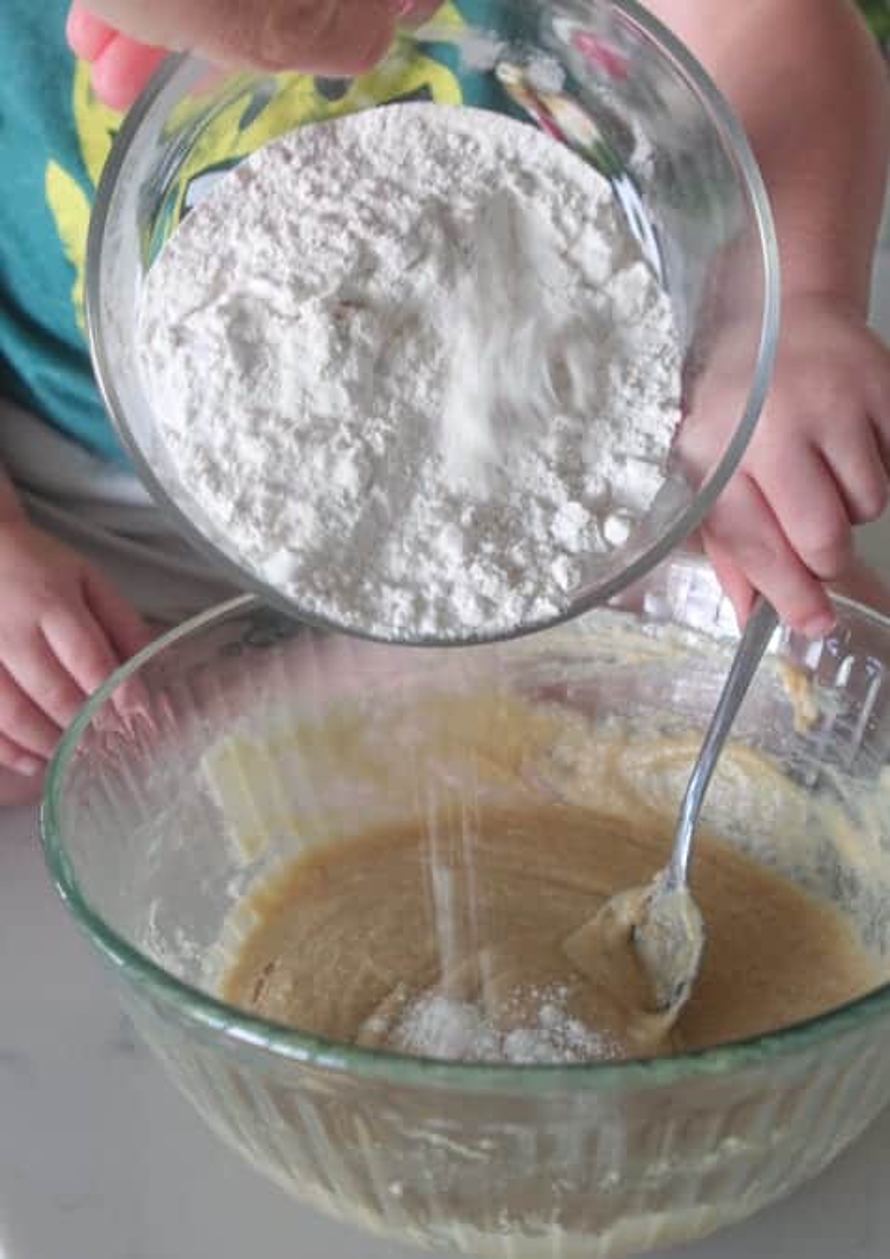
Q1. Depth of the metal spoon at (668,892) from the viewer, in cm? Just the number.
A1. 70.8

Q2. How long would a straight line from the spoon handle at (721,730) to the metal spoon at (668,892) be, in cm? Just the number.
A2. 5.2

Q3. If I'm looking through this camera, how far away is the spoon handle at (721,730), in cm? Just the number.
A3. 70.7

